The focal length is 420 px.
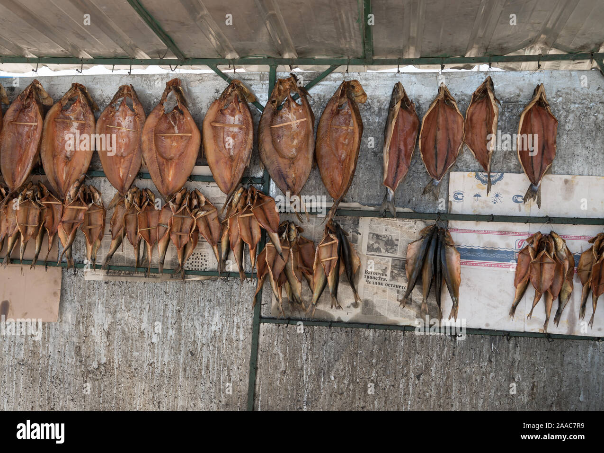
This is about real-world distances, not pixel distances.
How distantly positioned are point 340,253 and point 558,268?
5.20ft

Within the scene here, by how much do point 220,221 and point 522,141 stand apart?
243cm

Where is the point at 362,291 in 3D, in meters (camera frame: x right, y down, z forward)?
(0.48, 0.52, 3.34)

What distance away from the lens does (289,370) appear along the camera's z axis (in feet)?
11.2

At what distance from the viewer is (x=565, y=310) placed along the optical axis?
3.16 metres

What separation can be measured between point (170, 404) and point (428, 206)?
8.86ft

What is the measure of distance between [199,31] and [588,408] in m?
4.08

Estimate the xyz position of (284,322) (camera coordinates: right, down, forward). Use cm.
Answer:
(-14, 79, 340)

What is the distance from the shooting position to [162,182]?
3361 mm

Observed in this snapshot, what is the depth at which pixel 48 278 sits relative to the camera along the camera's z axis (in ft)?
12.0

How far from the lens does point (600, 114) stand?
10.6ft

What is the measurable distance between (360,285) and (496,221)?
116cm

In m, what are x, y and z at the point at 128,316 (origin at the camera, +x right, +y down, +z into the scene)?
(-1.49, 0.78, 3.58)

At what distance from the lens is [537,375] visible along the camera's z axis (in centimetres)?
318

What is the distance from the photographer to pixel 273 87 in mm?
3515

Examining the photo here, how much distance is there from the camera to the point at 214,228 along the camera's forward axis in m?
3.36

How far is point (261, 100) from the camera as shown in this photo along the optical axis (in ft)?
11.7
